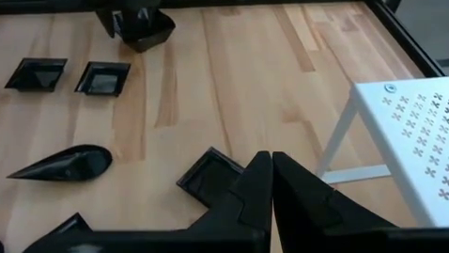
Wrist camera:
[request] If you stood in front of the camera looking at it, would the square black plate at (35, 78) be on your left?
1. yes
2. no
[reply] 2
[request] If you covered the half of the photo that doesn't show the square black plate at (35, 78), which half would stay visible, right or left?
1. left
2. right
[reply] 1
